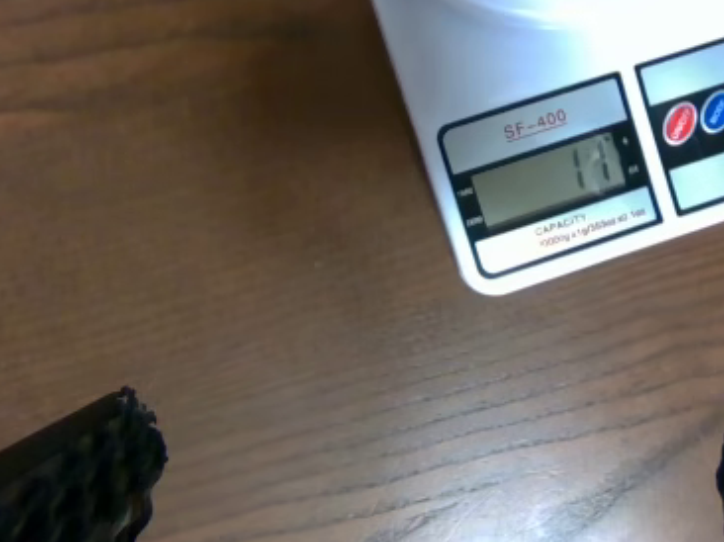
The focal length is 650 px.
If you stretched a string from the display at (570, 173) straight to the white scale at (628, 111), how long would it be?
2.9 centimeters
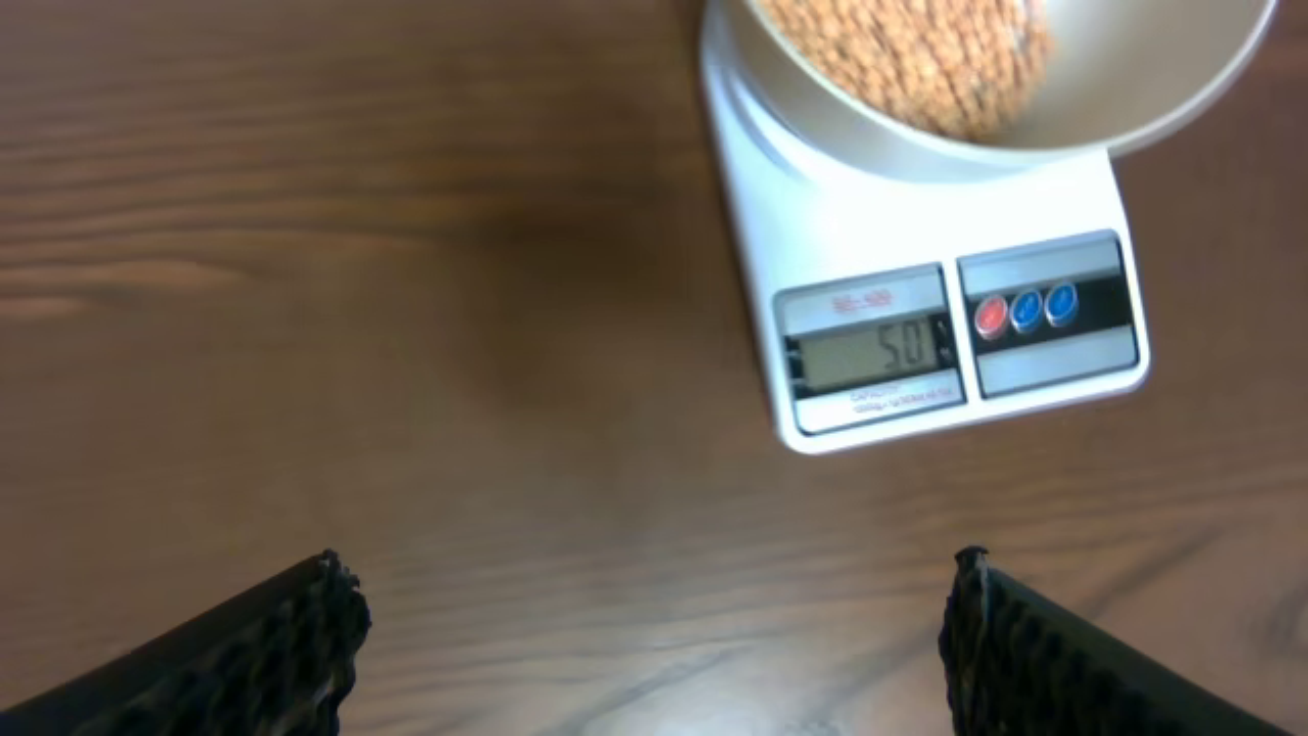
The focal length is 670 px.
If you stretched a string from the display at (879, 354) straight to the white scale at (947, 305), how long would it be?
3.2 centimeters
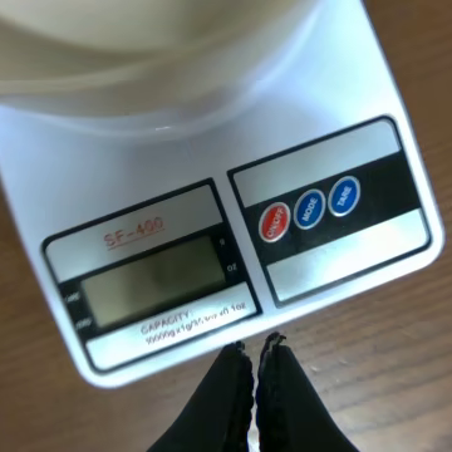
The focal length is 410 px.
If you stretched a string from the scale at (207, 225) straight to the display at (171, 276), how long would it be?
2.3 centimeters
